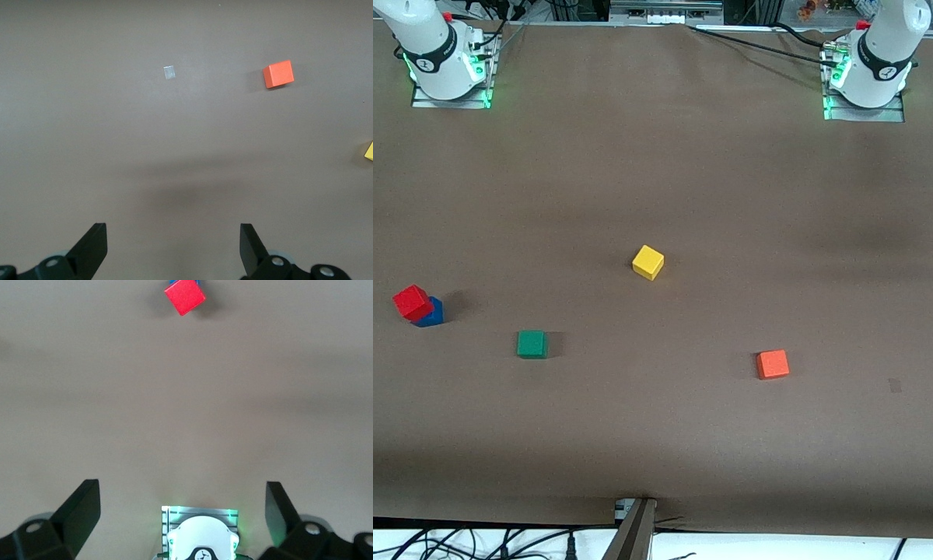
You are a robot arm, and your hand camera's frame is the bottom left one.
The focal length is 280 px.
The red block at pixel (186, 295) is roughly 4.9 cm across.
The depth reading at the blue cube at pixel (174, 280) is 48.7 cm.
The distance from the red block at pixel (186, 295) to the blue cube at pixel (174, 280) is 5.9 cm.
